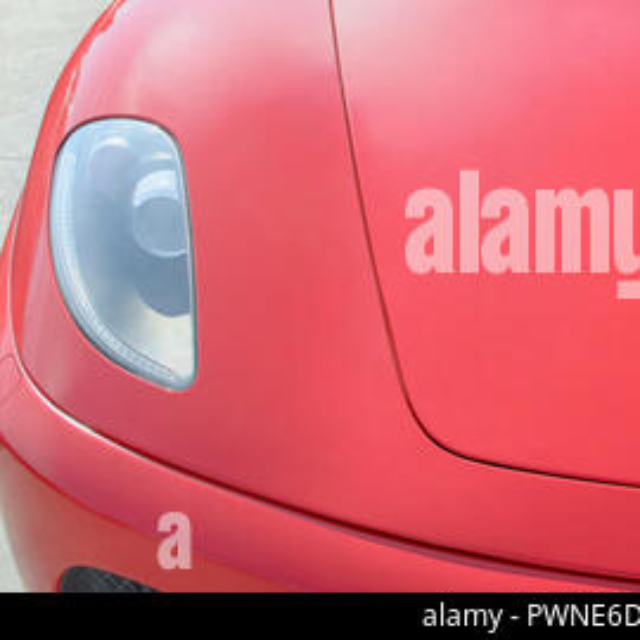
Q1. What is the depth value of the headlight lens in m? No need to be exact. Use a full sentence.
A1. The image puts the headlight lens at a depth of 2.2 m.

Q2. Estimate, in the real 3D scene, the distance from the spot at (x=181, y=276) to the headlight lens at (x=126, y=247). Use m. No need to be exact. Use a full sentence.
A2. The real-world distance between the spot at (x=181, y=276) and the headlight lens at (x=126, y=247) is approximately 0.1 m.

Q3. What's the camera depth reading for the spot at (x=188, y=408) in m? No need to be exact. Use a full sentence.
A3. The spot at (x=188, y=408) has a depth from the camera of 2.1 m.

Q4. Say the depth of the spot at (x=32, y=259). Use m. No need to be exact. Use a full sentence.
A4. The image puts the spot at (x=32, y=259) at a depth of 2.3 m.

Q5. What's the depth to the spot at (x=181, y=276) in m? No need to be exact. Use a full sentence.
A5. The spot at (x=181, y=276) sits 2.2 m from the camera.

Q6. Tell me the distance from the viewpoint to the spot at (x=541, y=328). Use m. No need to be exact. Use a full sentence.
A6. The camera sees the spot at (x=541, y=328) at a depth of 2.1 m.

